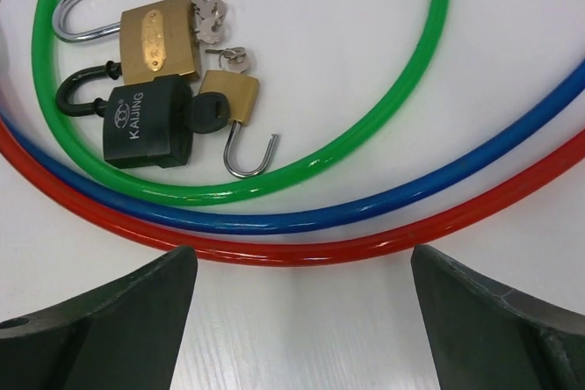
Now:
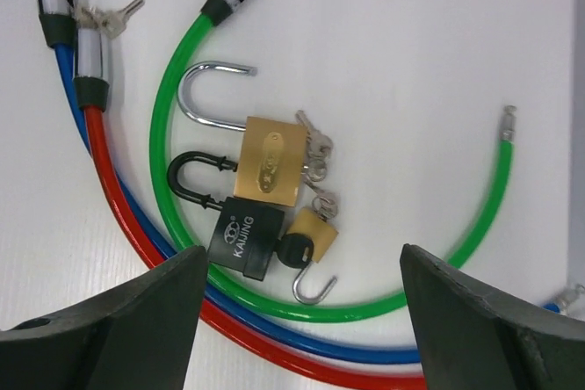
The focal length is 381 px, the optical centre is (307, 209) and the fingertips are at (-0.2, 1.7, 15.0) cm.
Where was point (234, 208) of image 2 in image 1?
[122, 94]
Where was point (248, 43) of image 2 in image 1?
out of view
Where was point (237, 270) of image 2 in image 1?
[148, 163]
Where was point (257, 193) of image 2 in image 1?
[147, 73]
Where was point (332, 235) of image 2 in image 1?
[250, 83]
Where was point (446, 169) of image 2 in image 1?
out of view
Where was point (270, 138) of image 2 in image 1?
[148, 17]
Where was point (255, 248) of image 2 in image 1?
[155, 123]
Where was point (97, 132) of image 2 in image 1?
out of view
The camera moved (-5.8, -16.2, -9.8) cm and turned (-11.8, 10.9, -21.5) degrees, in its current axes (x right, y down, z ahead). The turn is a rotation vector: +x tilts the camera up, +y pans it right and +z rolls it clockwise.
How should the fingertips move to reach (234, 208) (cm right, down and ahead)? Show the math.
Same point in image 1: (122, 94)
Lens distortion: small
Corrected for the turn = (122, 94) rotated by (11.8, -10.9, 21.5) degrees = (83, -110)
Disparity in y = -110 − 208 = -318 px
Pixels from centre = -110 − 209 = -319 px
Depth = (focal length × move down − pixels from centre × move ahead) / disparity = (381 × (-16.2) − (-319) × (-9.8)) / (-318) = (-6172.2 − 3126.2) / (-318) = -9298.4 / (-318) = 29.2 cm
Right of the camera = (x − centre x) × depth / focal length = (234 − 307) × 29.2 / 381 = -5.6 cm
Down from the camera = (y − centre y) × depth / focal length = (208 − 209) × 29.2 / 381 = -0.1 cm
From the fingertips = (right, down, depth) − fingertips = (-5.6, -0.1, 29.2) − (-0.2, 1.7, 15.0) = (-5.4, -1.8, 14.2) cm
Between the fingers? no
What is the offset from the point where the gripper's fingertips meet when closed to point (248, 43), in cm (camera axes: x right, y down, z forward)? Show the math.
Same point in image 1: out of view, so can't triangulate
Depth by eye ≈ 31.7 cm
Right of the camera = (x − centre x) × depth / focal length = (248 − 307) × 31.7 / 381 = -4.9 cm
Down from the camera = (y − centre y) × depth / focal length = (43 − 209) × 31.7 / 381 = -13.8 cm
From the fingertips = (right, down, depth) − fingertips = (-4.9, -13.8, 31.7) − (-0.2, 1.7, 15.0) = (-4.7, -15.5, 16.7) cm
Between the fingers? no
